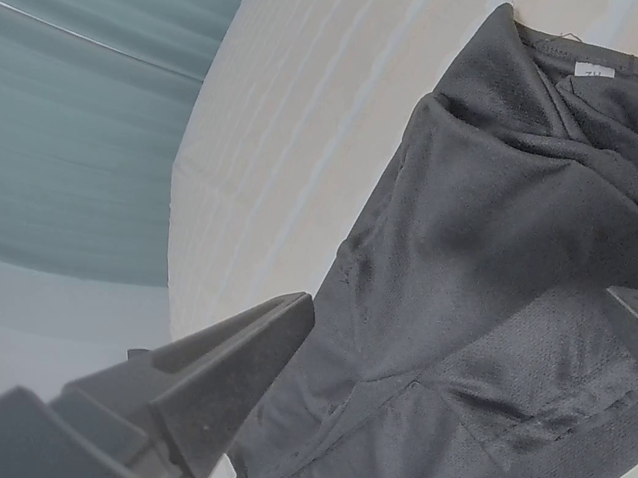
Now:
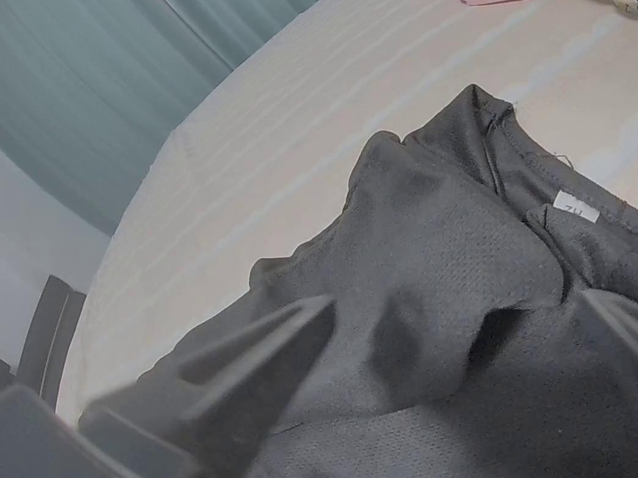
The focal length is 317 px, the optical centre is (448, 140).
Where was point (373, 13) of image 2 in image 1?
out of view
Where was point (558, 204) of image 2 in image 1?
[579, 73]
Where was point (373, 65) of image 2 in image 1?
[351, 15]
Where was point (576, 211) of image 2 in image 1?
[596, 74]
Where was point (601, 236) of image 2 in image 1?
[623, 86]
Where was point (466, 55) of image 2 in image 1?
out of view
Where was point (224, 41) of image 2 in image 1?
[180, 58]
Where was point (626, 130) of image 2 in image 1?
out of view
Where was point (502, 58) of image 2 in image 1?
out of view
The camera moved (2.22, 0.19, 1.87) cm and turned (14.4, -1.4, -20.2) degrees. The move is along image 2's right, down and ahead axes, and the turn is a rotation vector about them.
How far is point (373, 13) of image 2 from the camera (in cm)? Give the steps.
Same point in image 1: out of view, so can't triangulate
Depth by eye ≈ 48.0 cm
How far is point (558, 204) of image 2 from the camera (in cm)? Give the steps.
Same point in image 1: (579, 73)
Lens distortion: too large to triangulate
Depth by eye ≈ 12.6 cm
